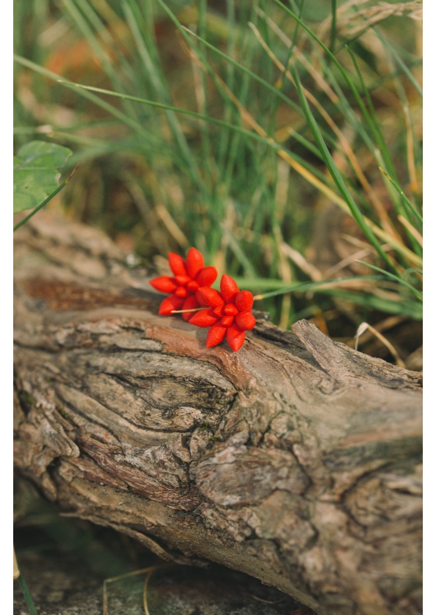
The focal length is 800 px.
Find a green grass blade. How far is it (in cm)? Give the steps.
Location: (338, 175)
Opposite edges: (292, 70), (396, 272)
Span in pixels = sqrt((396 - 292)^2 + (272 - 70)^2) = 227 px
Real span ≈ 6.2 cm
Depth = focal length * real span / span in pixels = 800 * 6.2 / 227 = 21.9 cm
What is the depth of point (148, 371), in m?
0.22
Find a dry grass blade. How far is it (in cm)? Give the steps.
Location: (339, 136)
Opposite edges: (250, 23), (399, 239)
Span in pixels = sqrt((399 - 250)^2 + (239 - 23)^2) = 262 px
Real span ≈ 9.2 cm
Depth = focal length * real span / span in pixels = 800 * 9.2 / 262 = 28.1 cm
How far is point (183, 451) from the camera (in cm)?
20.7
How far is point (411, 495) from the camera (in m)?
0.18
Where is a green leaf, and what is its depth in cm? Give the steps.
Location: (37, 172)
Opposite edges: (16, 213), (52, 143)
Span in pixels = sqrt((52 - 16)^2 + (213 - 143)^2) = 79 px
Real span ≈ 2.4 cm
Depth = focal length * real span / span in pixels = 800 * 2.4 / 79 = 24.3 cm
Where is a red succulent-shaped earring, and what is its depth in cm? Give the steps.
Location: (225, 313)
Opposite edges: (223, 275), (232, 349)
Span in pixels = sqrt((232 - 223)^2 + (349 - 275)^2) = 75 px
Real span ≈ 2.0 cm
Depth = focal length * real span / span in pixels = 800 * 2.0 / 75 = 21.3 cm
